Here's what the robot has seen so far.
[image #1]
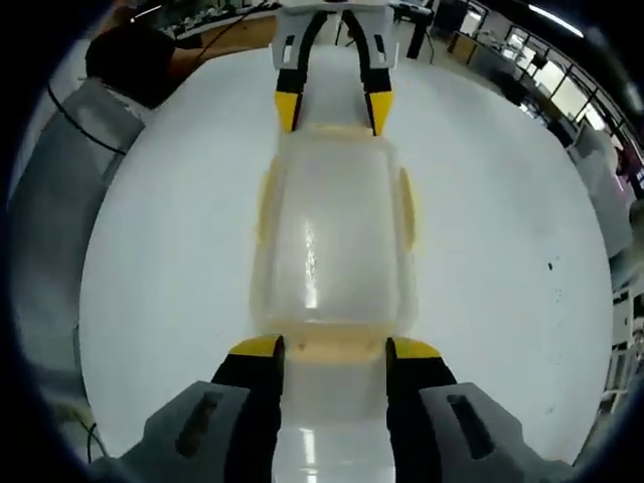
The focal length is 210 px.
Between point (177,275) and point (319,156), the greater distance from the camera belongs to point (319,156).
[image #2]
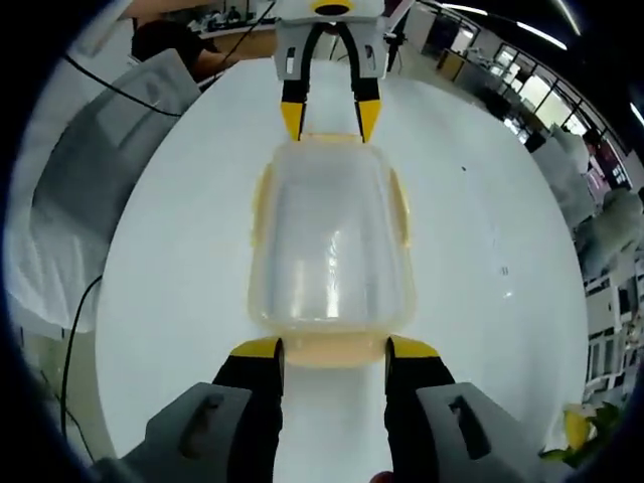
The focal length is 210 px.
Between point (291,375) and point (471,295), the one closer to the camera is point (291,375).
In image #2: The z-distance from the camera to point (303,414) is 15.5 centimetres.
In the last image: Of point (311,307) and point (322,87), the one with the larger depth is point (322,87).
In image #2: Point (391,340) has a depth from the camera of 9.8 centimetres.
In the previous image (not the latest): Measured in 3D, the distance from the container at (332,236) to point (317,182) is 5.0 centimetres.
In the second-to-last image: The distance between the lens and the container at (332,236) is 15.0 centimetres.
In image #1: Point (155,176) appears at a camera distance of 16.7 centimetres.
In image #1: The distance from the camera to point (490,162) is 20.6 centimetres.
